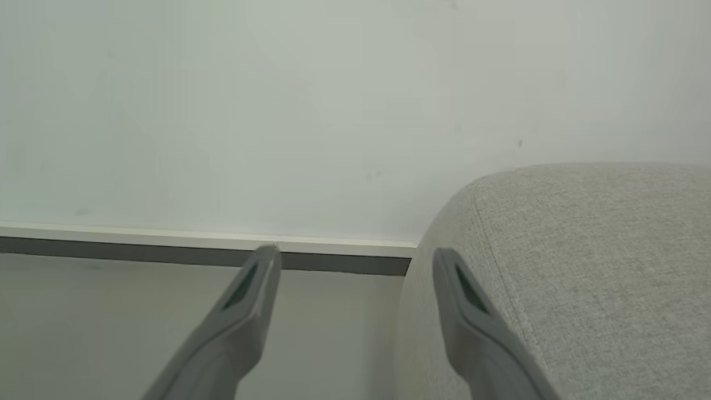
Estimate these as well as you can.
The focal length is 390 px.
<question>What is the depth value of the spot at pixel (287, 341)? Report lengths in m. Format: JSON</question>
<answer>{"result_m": 0.560}</answer>
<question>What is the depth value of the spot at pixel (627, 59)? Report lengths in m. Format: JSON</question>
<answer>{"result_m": 0.481}</answer>
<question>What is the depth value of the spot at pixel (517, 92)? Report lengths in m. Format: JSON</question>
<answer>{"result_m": 0.511}</answer>
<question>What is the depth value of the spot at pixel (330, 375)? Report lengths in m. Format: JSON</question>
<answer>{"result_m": 0.513}</answer>
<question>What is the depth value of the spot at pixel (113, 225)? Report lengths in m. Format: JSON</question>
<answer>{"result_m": 0.663}</answer>
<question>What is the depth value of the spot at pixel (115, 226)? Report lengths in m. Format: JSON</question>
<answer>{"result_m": 0.665}</answer>
